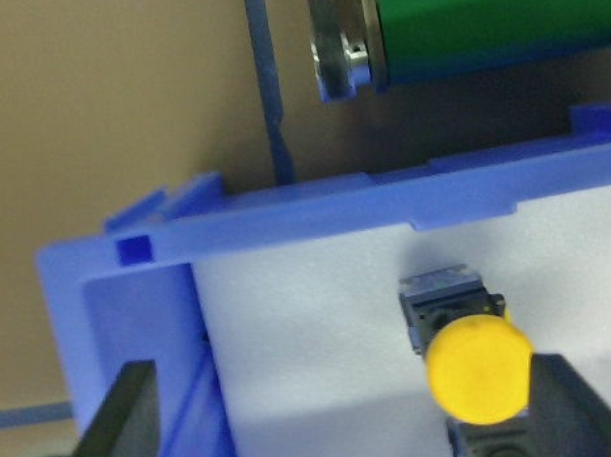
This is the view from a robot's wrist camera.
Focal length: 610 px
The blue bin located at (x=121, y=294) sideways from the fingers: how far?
left: 7.2 centimeters
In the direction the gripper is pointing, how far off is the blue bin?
5.4 centimeters
